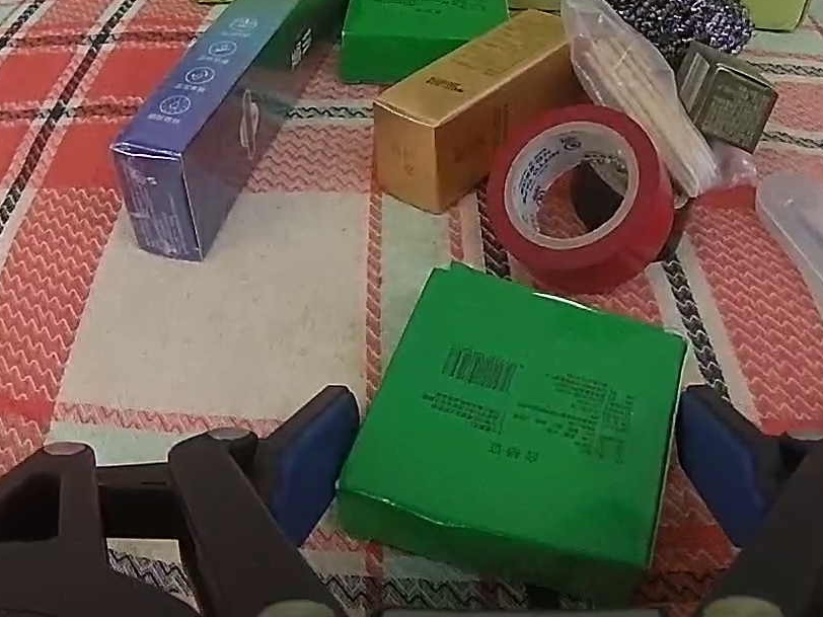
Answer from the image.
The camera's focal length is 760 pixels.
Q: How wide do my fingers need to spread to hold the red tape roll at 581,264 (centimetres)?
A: 4.5
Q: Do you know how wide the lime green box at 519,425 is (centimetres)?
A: 5.7
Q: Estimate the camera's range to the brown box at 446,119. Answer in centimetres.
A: 20.1
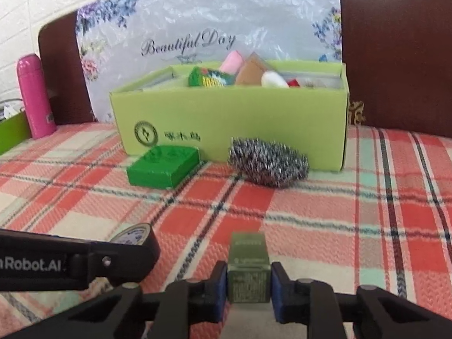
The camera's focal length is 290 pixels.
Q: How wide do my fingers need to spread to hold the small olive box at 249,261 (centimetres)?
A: 1.9
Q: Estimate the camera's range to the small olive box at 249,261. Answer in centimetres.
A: 13.3
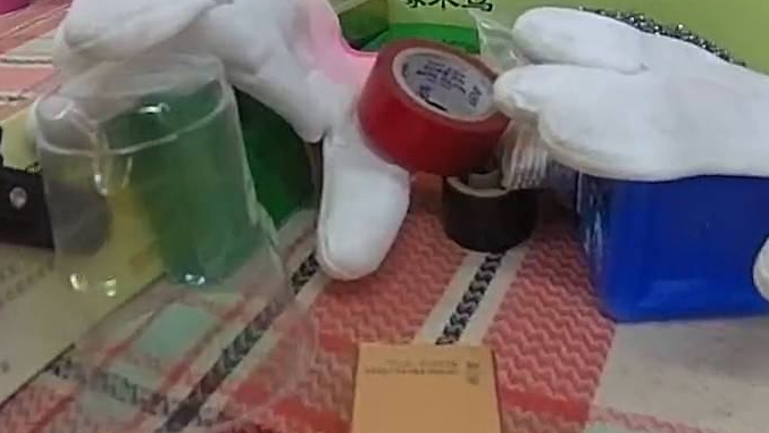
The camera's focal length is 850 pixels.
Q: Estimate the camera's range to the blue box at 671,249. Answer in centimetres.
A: 21.5
